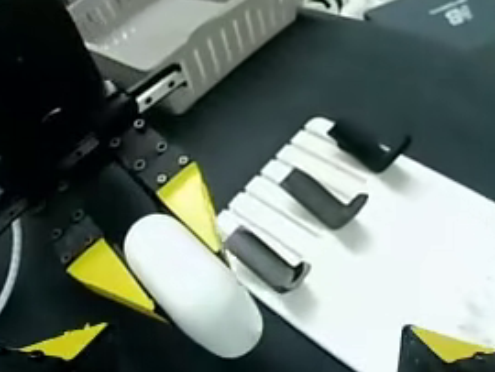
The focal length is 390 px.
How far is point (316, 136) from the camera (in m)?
0.337
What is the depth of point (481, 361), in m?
0.077
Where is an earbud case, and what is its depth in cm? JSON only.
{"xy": [193, 284], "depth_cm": 11.0}
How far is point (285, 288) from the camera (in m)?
0.249
